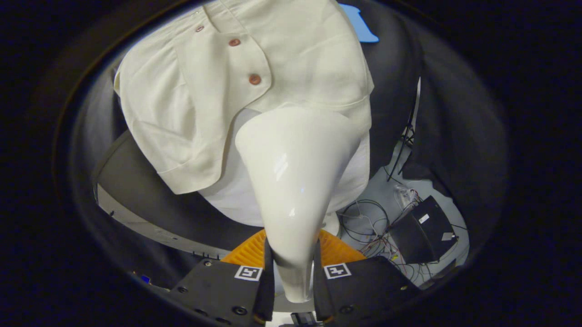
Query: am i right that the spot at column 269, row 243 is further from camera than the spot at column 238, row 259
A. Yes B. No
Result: A. Yes
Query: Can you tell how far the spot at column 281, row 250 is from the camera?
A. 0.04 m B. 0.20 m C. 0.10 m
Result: C. 0.10 m
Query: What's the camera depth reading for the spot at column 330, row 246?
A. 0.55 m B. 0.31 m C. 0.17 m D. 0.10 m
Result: D. 0.10 m
